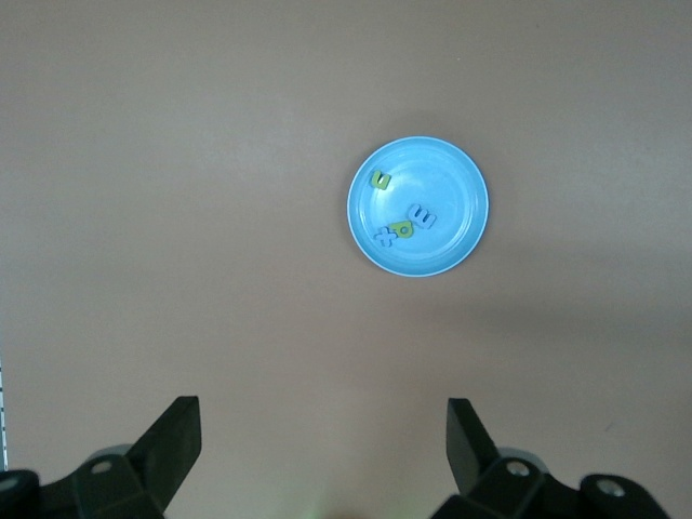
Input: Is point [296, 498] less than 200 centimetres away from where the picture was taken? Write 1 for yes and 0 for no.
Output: 1
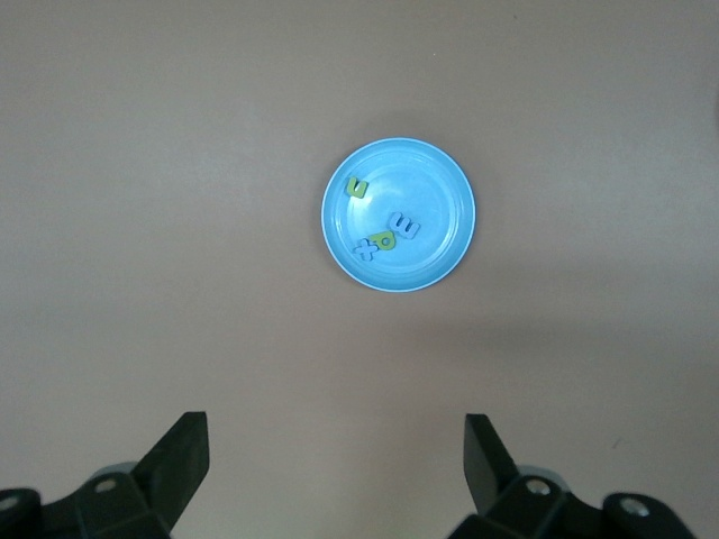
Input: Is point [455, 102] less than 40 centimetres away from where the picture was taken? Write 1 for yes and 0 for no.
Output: 0
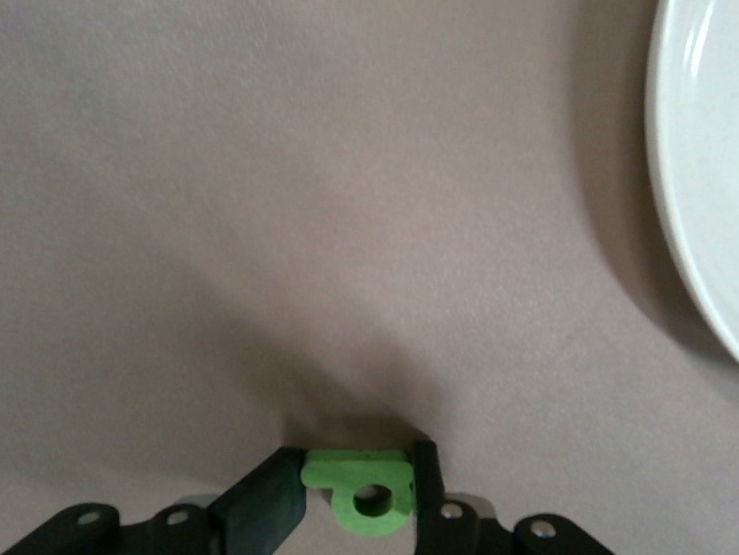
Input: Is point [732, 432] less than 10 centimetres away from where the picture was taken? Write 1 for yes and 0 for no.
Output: 0
